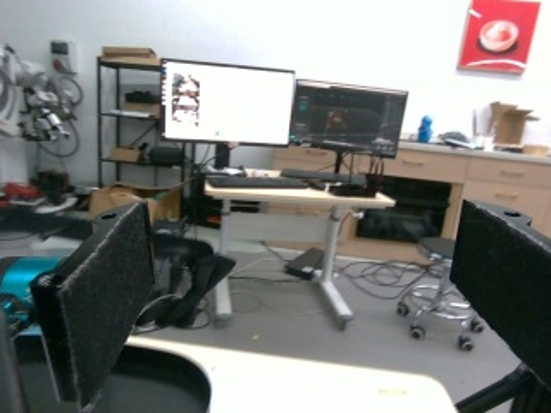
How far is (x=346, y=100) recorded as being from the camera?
1.80 meters

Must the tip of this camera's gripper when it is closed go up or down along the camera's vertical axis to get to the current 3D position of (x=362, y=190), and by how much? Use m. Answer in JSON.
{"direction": "up", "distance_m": 0.079}

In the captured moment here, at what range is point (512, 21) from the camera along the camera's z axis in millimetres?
2746

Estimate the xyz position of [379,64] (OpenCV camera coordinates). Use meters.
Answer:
(0.790, -1.083, 2.867)

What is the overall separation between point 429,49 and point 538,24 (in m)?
0.75

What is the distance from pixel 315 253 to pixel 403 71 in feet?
5.09

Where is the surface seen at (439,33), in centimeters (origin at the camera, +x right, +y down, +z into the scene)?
(122.0, -128.8, 280.3)

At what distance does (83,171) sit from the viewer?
322.8 centimetres

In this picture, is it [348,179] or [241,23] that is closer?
[348,179]

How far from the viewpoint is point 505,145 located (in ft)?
9.02

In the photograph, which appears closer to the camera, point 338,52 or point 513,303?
point 513,303

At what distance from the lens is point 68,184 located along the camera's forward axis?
10.110 feet

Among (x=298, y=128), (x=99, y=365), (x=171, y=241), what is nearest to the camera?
(x=99, y=365)

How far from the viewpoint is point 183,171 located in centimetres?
297.9

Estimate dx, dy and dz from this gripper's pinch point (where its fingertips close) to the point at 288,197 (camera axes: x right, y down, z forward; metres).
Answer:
(0.044, -0.044, 1.374)

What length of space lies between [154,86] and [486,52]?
2595 mm

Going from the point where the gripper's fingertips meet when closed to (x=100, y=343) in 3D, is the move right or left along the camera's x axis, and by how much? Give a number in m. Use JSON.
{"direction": "left", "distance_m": 0.039}

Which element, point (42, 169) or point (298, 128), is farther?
point (42, 169)

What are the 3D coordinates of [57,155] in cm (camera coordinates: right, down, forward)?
(-193.1, -45.1, 323.7)

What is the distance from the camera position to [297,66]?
2899 millimetres

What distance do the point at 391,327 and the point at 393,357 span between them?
24.7 cm

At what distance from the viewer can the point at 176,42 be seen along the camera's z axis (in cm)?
292.1

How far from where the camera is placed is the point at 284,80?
1.75m

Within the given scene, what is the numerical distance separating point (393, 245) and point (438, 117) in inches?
42.06

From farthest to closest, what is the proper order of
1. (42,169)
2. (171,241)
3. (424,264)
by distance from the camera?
(42,169), (424,264), (171,241)

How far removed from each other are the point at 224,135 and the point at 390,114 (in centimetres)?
78.8

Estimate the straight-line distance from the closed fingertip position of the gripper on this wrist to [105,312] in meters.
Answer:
0.06
